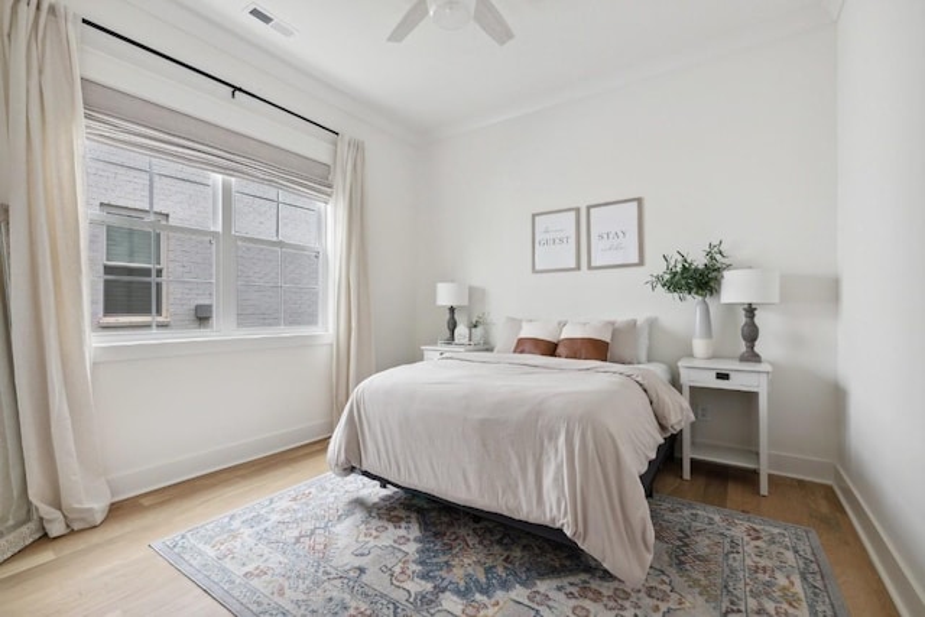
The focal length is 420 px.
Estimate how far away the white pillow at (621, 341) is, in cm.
295.5
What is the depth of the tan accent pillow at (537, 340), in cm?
323.2
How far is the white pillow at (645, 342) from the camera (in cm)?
305.5
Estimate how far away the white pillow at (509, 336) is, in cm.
348.0
